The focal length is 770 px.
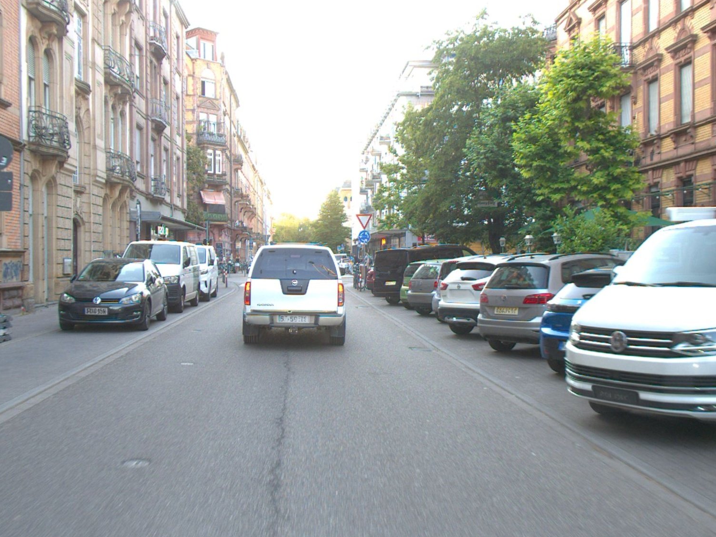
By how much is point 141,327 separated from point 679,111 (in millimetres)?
19619

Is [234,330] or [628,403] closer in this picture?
[628,403]

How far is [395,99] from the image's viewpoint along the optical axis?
217ft

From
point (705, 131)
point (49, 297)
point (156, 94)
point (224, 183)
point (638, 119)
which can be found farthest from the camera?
point (224, 183)

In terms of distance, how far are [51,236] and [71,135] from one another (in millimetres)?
3084

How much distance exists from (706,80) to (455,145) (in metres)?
14.9

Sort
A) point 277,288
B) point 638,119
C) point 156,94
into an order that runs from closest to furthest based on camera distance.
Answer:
point 277,288, point 638,119, point 156,94

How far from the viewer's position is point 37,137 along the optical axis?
21338mm

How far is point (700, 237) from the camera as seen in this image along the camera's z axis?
7.61 m

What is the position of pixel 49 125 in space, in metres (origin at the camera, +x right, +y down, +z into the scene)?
(-8.74, -3.87, 21.74)

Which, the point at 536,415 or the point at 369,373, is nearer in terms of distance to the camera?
the point at 536,415

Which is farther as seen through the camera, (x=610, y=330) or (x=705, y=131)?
(x=705, y=131)

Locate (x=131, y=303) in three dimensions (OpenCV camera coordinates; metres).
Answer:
(-4.63, 0.68, 15.72)

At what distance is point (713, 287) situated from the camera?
6834 mm

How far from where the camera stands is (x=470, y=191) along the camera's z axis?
35.1 m

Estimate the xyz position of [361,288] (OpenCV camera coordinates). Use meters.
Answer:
(0.15, 0.91, 37.01)

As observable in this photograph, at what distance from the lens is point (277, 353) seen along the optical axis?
12.8m

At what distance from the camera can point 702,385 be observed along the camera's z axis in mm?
6393

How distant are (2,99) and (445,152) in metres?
21.7

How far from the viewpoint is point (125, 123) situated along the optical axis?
32046mm

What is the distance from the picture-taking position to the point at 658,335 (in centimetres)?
664

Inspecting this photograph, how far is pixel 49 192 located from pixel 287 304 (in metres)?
12.7

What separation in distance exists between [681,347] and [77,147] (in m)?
21.4
